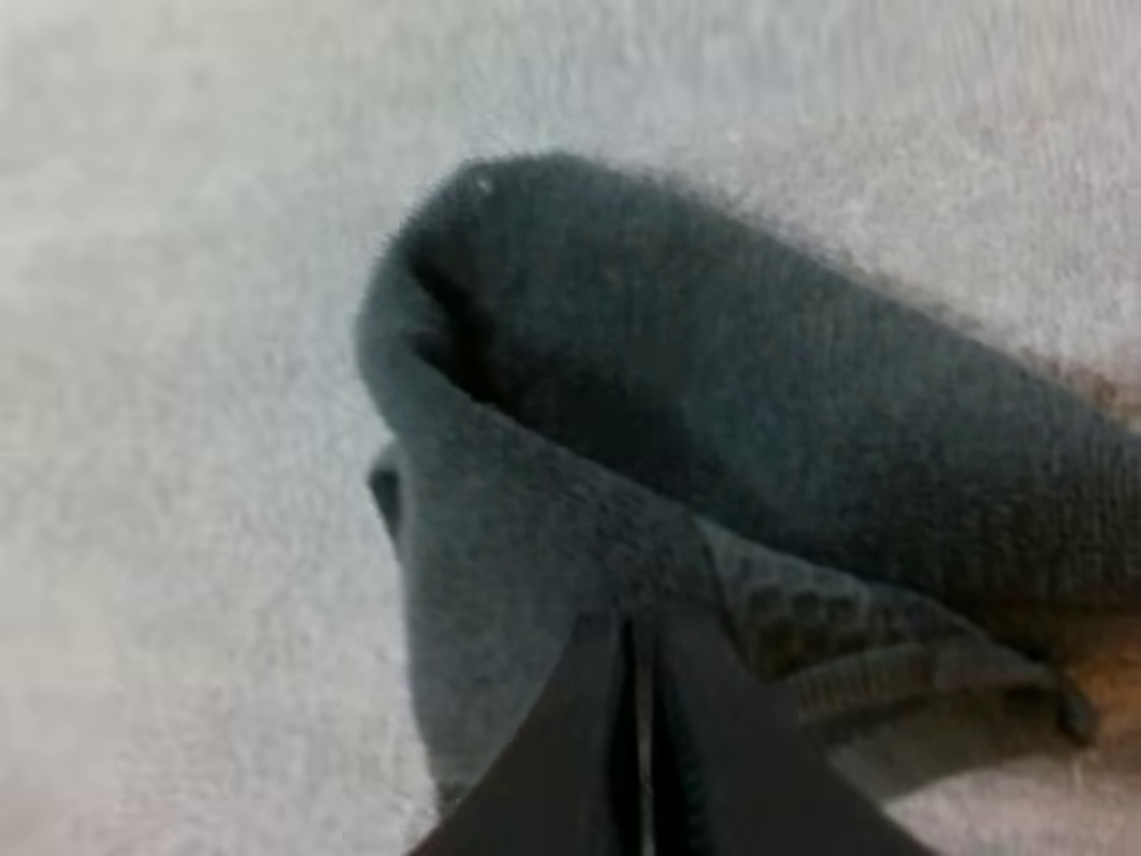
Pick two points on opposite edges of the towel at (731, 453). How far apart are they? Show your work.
True span ≈ 19.9 cm
Edges: (371, 485), (1108, 420)
Span in the image = √((1108 - 371)² + (485 - 420)²) = 740 px
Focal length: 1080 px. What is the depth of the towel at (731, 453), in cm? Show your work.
Depth = focal length × true span / span in the image = 1080 × 19.9 / 740 = 29.0 cm
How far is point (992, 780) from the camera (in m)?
0.233
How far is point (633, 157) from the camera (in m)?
0.305
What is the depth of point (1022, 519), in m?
0.242
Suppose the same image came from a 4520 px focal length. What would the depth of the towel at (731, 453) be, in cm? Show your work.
Depth = focal length × true span / span in the image = 4520 × 19.9 / 740 = 121.6 cm
